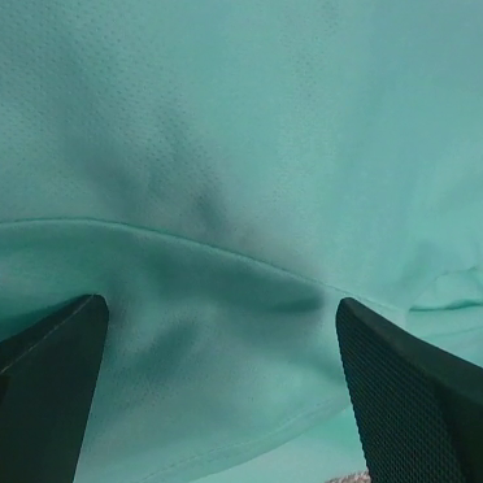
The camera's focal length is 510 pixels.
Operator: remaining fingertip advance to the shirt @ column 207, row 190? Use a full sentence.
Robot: The remaining forward travel before the fingers are even with the shirt @ column 207, row 190 is 0.026 metres.
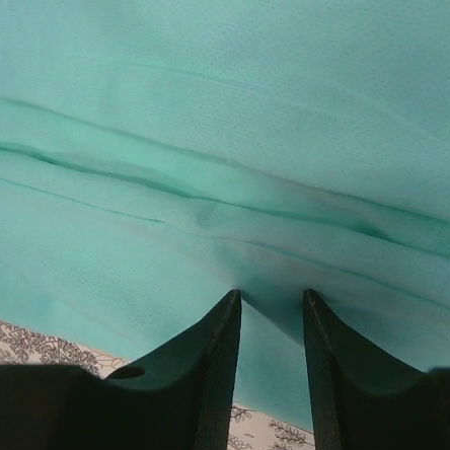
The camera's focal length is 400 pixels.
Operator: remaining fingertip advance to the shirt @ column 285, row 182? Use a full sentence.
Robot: The remaining forward travel before the fingers are even with the shirt @ column 285, row 182 is 0.020 metres.
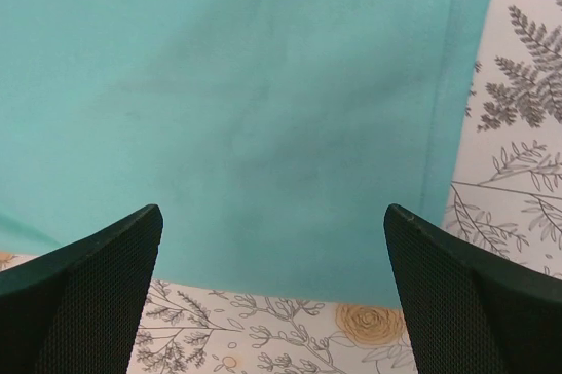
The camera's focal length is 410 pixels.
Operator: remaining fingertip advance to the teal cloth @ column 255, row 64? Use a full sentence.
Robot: The remaining forward travel before the fingers are even with the teal cloth @ column 255, row 64 is 0.082 metres.
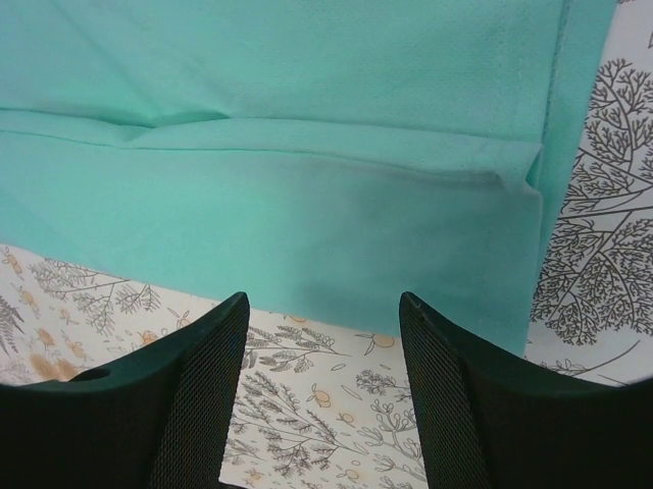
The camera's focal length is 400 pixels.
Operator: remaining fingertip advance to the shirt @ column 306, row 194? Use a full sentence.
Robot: The remaining forward travel before the fingers are even with the shirt @ column 306, row 194 is 0.050 metres.
